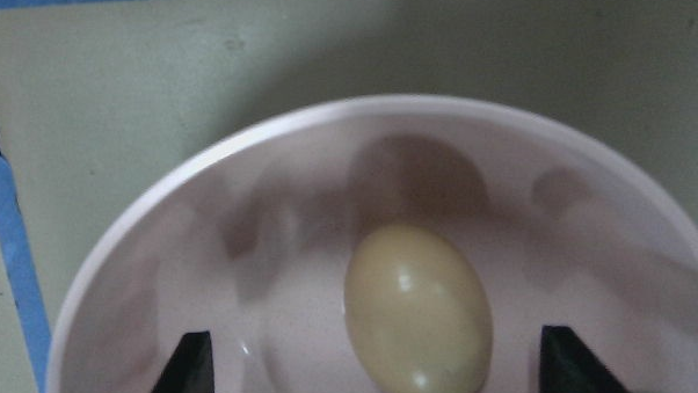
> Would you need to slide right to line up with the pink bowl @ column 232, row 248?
No.
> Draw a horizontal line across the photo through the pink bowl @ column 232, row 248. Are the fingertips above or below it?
Below.
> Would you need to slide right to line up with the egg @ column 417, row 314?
Yes.
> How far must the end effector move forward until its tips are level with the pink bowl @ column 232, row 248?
~0.007 m.
